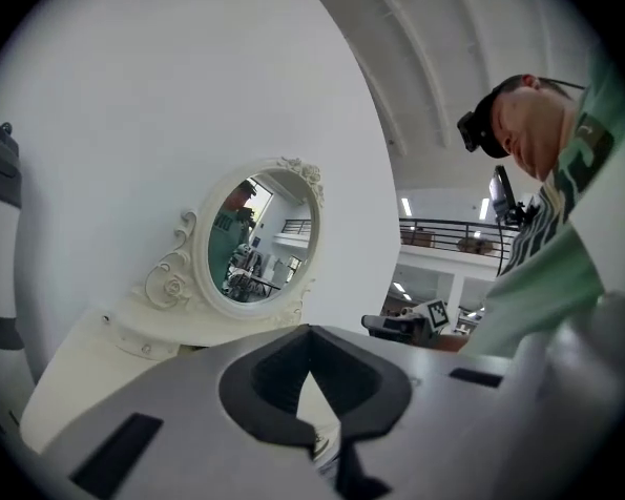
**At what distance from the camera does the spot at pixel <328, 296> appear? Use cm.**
92.4

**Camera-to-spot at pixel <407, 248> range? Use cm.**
352.0

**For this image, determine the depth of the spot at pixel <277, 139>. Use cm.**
55.5

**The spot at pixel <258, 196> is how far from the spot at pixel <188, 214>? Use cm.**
27.2

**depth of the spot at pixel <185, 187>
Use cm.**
37.5

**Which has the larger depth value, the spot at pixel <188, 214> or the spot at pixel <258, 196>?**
spot at pixel <258, 196>

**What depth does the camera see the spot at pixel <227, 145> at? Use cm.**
43.4

